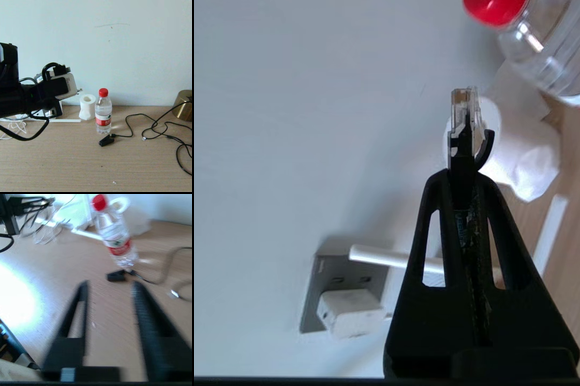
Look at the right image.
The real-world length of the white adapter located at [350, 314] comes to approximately 3.0 in.
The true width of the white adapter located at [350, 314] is 2.0 in.
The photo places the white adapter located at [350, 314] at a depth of 14.2 in.
